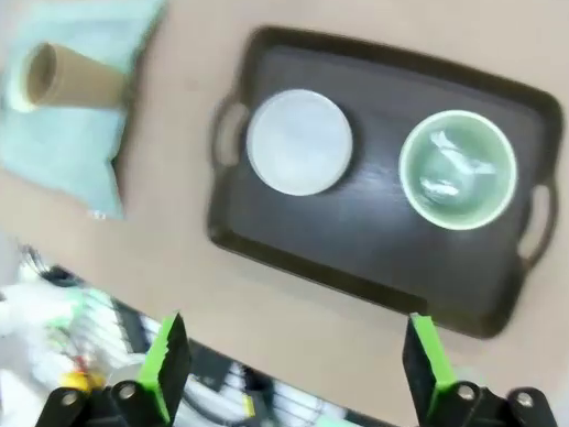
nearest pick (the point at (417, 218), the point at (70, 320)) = point at (417, 218)
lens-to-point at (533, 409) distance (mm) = 80
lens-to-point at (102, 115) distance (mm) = 582
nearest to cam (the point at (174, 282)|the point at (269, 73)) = point at (269, 73)
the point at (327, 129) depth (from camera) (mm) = 446
